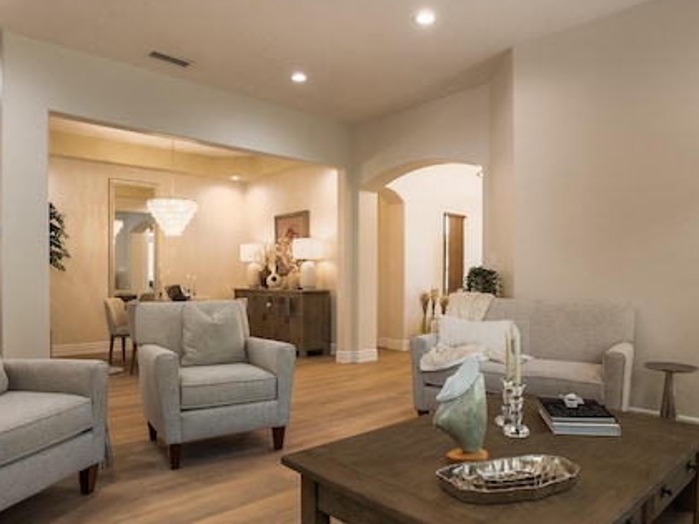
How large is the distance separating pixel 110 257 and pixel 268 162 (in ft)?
8.69

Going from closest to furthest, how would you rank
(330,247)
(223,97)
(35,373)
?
(35,373) < (223,97) < (330,247)

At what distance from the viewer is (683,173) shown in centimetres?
333

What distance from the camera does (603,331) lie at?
134 inches

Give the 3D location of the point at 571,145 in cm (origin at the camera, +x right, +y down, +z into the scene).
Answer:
(171, -89, 385)

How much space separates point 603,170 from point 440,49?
5.28 ft

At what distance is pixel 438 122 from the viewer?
5237 millimetres

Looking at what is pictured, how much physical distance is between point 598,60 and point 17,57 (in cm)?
435

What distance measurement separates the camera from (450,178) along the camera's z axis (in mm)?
7673

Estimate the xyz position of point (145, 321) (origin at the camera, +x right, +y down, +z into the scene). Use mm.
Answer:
(-1328, 395, 3266)

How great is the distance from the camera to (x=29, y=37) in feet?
12.9

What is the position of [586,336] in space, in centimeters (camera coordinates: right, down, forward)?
(166, 53, 346)

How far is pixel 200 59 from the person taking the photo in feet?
14.2

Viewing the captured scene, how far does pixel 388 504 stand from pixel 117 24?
12.6 feet

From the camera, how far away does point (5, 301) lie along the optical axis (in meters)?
3.70

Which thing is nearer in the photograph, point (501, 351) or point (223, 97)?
point (501, 351)

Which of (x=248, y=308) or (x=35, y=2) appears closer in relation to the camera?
(x=35, y=2)

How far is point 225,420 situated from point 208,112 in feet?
10.5

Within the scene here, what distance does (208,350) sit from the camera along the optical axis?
10.6 ft

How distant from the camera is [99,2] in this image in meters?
3.44

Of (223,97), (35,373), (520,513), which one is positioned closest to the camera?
(520,513)

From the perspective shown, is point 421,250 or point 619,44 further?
point 421,250

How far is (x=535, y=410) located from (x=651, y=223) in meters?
1.93
